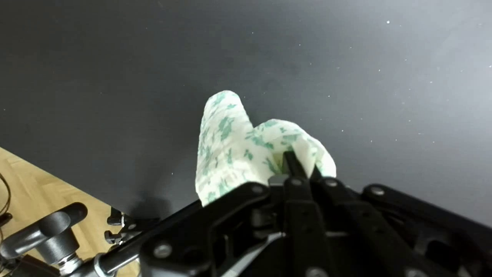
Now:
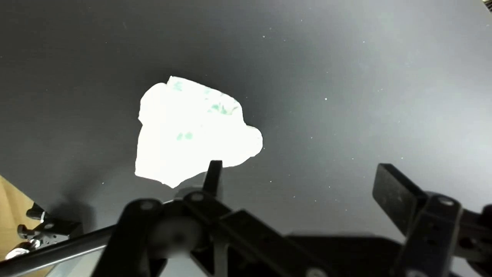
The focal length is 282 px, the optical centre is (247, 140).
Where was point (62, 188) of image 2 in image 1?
[136, 188]
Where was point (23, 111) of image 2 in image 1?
[84, 121]
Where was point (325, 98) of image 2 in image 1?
[385, 25]
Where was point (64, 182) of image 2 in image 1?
[136, 182]
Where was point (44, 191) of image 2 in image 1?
[119, 195]
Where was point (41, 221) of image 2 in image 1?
[122, 225]
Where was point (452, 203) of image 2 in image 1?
on the gripper
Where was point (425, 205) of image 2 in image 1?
on the gripper
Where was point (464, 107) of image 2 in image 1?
out of view
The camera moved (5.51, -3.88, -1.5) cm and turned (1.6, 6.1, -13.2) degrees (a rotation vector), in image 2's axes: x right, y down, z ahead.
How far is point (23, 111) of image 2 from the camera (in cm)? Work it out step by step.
Same point in image 1: (84, 121)
Lens distortion: small
Corrected for the turn = (84, 121) rotated by (-1.6, -6.1, 13.2) degrees = (51, 85)
Parallax in x = 51 - 23 = 28 px
Pixels from centre = 51 - 247 = -196 px
Depth = (focal length * move right - pixels from centre * move ahead) / parallax = (282 * 5.51 - (-196) * (-1.5)) / 28 = (1553.82 - 294) / 28 = 1259.82 / 28 = 45.0 cm
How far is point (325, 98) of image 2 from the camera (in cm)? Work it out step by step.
Same point in image 1: (385, 25)
Lens distortion: small
Corrected for the turn = (385, 25) rotated by (-1.6, -6.1, 13.2) degrees = (369, 68)
Parallax in x = 369 - 325 = 44 px
Pixels from centre = 369 - 247 = 122 px
Depth = (focal length * move right - pixels from centre * move ahead) / parallax = (282 * 5.51 - 122 * (-1.5)) / 44 = (1553.82 - (-183)) / 44 = 1736.82 / 44 = 39.5 cm
